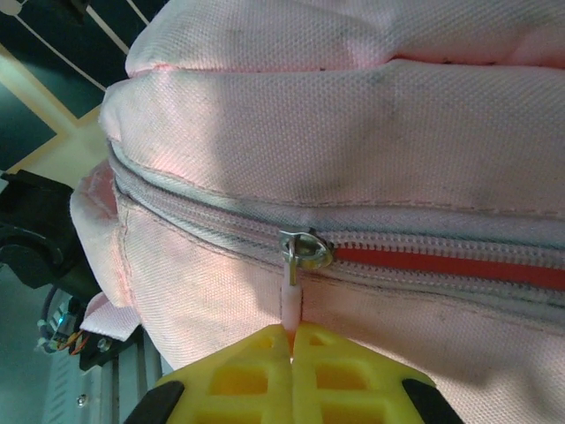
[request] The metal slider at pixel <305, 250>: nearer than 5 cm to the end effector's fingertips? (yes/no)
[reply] yes
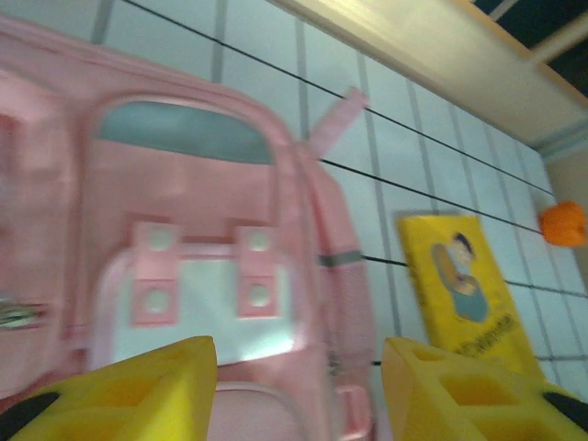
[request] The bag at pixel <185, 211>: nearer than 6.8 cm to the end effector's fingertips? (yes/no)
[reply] no
